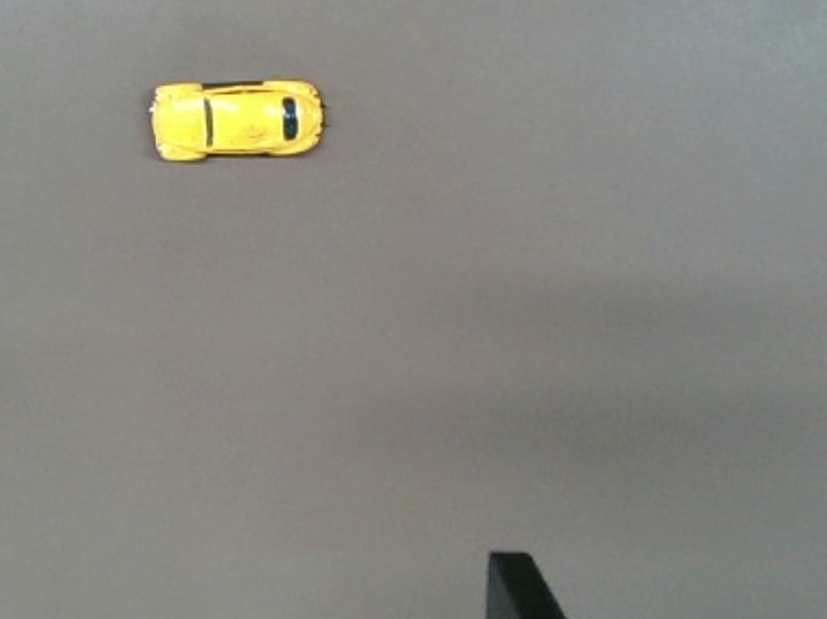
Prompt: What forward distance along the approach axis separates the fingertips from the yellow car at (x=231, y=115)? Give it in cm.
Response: about 36.8 cm

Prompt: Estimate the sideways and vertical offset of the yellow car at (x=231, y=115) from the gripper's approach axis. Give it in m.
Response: left: 0.028 m and up: 0.106 m

